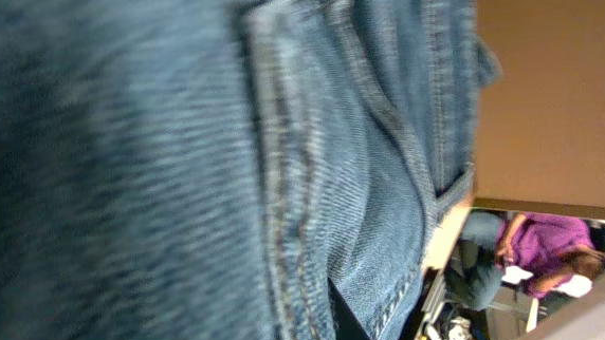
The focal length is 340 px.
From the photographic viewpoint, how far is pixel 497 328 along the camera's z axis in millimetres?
2392

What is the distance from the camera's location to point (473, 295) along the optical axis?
2.24 m

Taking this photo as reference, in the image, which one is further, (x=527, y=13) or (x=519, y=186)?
(x=519, y=186)

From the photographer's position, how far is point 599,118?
0.70 m

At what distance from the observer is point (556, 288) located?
225.1 centimetres

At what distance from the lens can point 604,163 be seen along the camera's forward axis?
734 millimetres

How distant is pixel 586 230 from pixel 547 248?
0.24 m

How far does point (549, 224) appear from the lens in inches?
86.65

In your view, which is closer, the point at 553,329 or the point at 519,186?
the point at 553,329

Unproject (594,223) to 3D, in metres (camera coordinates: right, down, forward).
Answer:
(1.825, 0.334, 2.173)

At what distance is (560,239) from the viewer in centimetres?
221.9

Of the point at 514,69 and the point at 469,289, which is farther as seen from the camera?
the point at 469,289

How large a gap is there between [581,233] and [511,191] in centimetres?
181.9

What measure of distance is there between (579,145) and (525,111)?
127mm

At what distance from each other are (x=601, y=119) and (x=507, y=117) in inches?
6.42

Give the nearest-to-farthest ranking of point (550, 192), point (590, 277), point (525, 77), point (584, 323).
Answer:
point (584, 323), point (525, 77), point (550, 192), point (590, 277)

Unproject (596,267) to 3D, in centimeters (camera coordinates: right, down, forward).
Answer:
(178.9, 59.7, 211.9)

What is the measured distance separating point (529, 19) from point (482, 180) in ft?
1.26

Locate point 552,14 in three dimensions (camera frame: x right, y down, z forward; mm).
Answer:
(477, -298, 666)

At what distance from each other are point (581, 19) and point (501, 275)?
2.06 metres

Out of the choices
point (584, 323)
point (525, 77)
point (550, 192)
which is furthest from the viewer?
point (550, 192)

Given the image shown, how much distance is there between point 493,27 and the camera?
728 mm

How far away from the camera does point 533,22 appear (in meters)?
0.69
